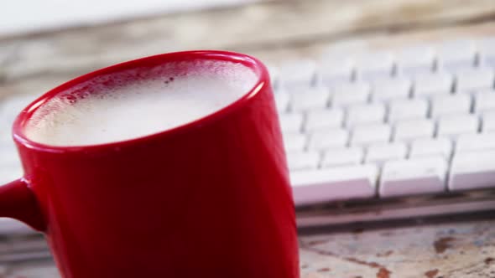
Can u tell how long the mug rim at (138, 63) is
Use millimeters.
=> Roughly 84 millimetres
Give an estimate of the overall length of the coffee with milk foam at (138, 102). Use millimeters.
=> Roughly 79 millimetres
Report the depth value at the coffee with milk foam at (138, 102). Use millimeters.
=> Roughly 365 millimetres
